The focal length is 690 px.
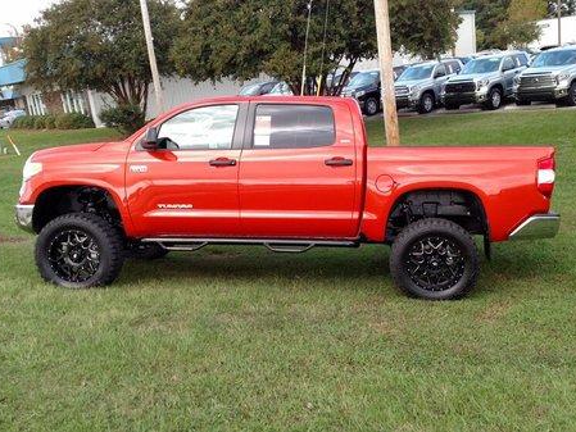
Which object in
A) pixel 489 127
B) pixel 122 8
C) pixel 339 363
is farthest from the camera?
pixel 122 8

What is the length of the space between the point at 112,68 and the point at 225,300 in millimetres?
24353

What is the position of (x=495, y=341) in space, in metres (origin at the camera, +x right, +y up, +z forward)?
(1.41, -0.86, 4.65)

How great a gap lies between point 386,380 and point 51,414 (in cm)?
193

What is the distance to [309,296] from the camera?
5.88 m

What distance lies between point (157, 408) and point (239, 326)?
1.34m

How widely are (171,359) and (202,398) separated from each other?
629mm

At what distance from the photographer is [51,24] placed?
91.3 ft

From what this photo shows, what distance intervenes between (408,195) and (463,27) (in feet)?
169

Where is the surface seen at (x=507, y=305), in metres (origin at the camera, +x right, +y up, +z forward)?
(1.74, -0.71, 5.42)

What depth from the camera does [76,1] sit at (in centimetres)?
2803

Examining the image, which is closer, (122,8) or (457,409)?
(457,409)

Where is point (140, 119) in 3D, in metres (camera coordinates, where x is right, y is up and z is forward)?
(-5.83, 3.81, 27.53)

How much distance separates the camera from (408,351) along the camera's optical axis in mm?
4538

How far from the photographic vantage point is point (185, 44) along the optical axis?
20.5 m

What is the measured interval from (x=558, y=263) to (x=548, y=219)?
125 centimetres

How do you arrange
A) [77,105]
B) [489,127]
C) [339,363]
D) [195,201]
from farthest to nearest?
[77,105] > [489,127] > [195,201] > [339,363]

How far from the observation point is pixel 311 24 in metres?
19.2

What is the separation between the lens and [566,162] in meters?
12.4

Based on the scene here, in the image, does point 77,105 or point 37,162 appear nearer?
point 37,162

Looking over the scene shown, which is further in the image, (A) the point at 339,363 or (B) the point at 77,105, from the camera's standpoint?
(B) the point at 77,105

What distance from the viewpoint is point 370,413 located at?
373cm

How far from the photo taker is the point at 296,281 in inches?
253
